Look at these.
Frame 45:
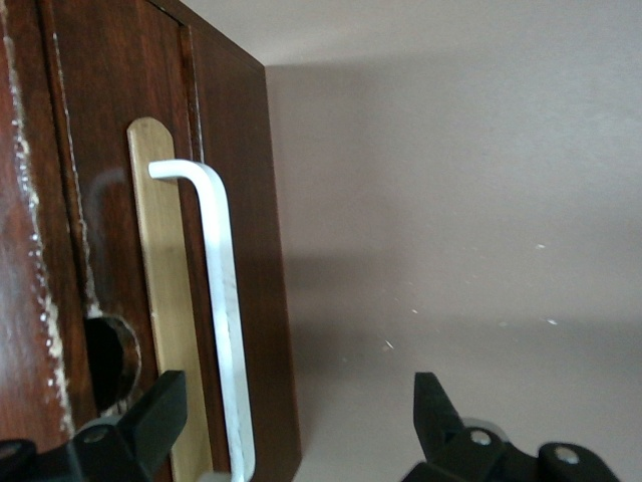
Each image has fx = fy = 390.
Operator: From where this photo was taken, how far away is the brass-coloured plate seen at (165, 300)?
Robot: 17.9 centimeters
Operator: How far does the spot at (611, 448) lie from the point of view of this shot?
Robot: 27.9 centimeters
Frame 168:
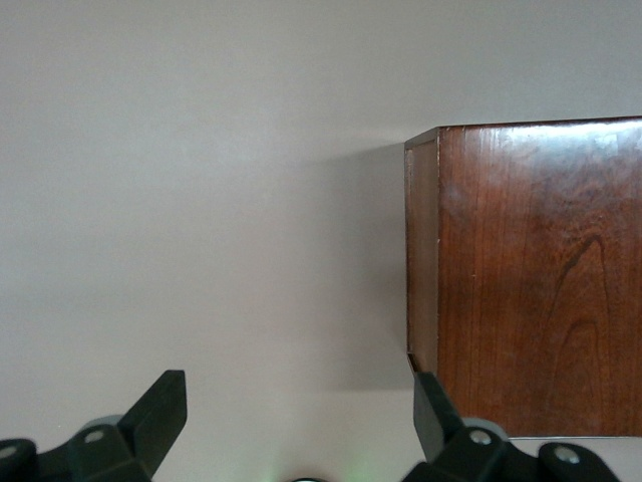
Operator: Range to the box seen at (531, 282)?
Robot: 39.9 centimeters
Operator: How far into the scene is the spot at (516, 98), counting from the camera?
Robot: 56.3 centimeters
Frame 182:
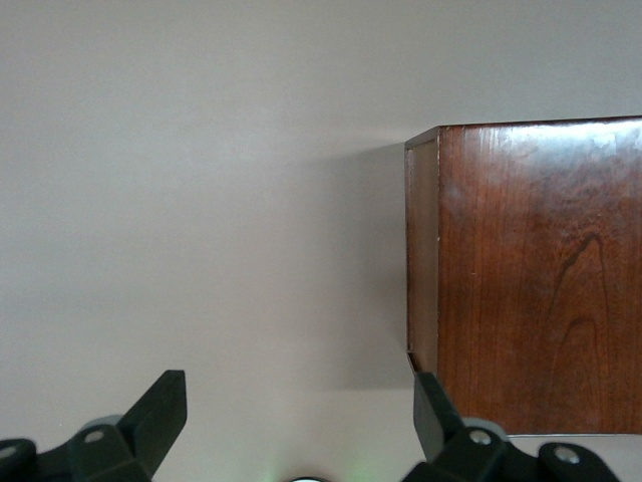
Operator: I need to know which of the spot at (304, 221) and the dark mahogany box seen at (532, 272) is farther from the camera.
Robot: the spot at (304, 221)
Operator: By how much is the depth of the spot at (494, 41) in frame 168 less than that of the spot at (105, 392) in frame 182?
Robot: 13.7 centimeters
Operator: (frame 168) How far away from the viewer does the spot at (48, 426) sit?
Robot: 70.1 centimeters
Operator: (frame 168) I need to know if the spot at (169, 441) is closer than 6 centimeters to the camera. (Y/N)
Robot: N
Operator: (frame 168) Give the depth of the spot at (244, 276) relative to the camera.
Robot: 63.3 centimeters
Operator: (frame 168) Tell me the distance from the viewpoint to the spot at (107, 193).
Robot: 61.8 centimeters
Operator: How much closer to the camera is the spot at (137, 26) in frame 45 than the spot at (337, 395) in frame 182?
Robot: 49.1 centimeters
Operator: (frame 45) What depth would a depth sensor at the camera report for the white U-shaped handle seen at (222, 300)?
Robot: 17.5 centimeters
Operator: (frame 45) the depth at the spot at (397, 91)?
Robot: 28.9 centimeters
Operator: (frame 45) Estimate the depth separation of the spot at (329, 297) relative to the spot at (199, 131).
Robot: 10.9 centimeters
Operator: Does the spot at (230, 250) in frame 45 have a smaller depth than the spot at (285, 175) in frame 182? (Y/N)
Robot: Y
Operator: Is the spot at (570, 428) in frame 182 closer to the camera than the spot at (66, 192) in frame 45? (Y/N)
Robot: N
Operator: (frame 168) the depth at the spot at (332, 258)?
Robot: 62.0 centimeters
